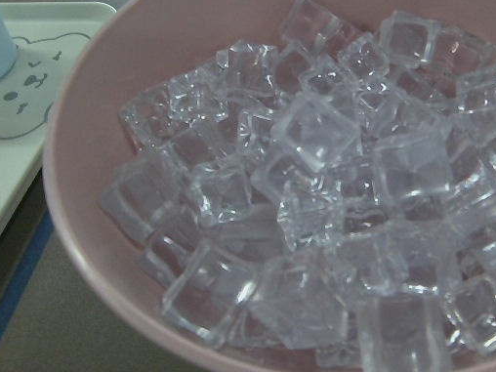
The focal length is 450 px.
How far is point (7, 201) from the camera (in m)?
0.233
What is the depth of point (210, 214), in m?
0.164
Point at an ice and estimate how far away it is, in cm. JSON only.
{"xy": [400, 332], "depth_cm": 13.0}
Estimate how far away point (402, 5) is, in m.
0.223
